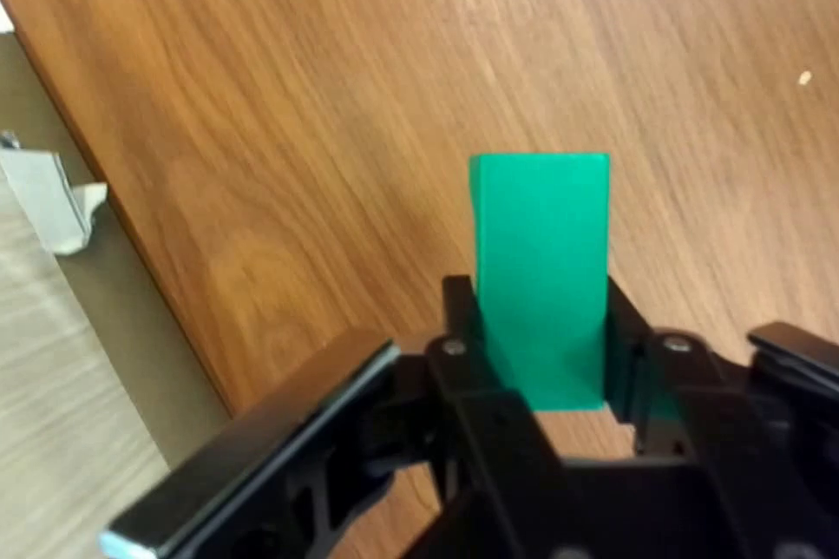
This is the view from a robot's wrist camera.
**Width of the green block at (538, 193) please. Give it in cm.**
3.1

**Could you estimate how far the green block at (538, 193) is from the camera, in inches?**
5.8

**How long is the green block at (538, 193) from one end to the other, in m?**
0.060

